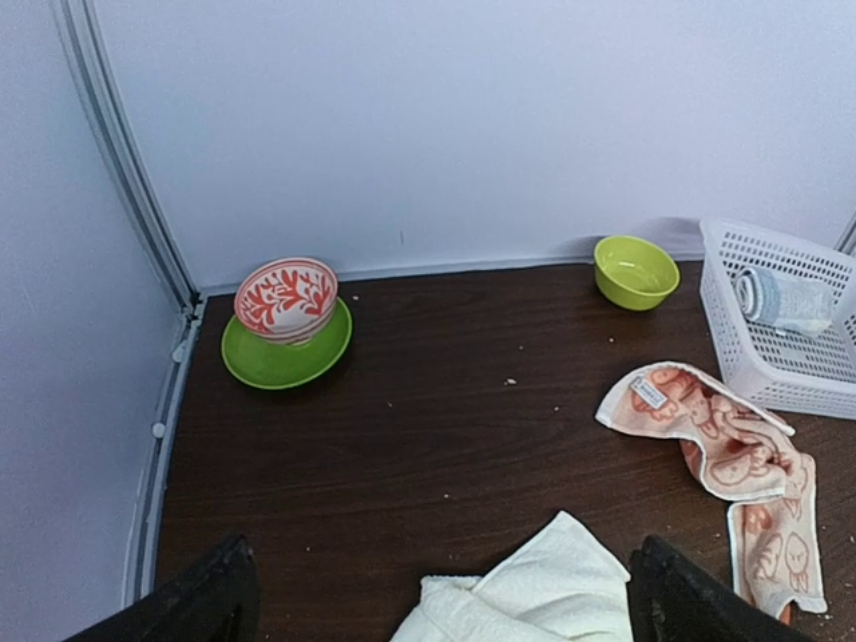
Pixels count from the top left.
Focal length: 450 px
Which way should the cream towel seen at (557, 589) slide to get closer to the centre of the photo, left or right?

left

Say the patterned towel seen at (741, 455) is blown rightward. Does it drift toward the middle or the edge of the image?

the edge

